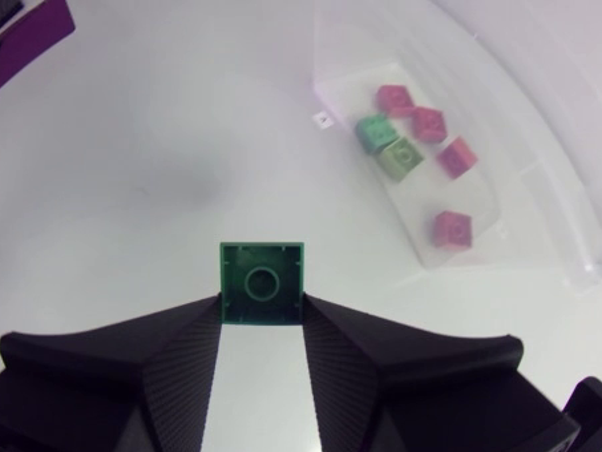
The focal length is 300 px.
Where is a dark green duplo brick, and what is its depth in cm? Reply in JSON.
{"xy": [262, 282], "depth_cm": 10.7}
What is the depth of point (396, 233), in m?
0.257
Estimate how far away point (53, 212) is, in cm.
25.8
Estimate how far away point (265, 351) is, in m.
0.229
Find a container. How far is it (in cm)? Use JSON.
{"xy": [517, 188], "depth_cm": 10.6}
